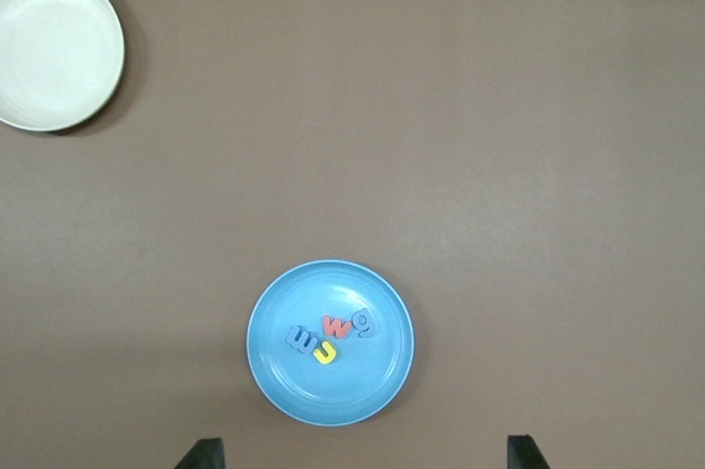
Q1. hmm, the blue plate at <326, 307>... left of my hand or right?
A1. left

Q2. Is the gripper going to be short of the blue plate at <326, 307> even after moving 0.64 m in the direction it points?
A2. no

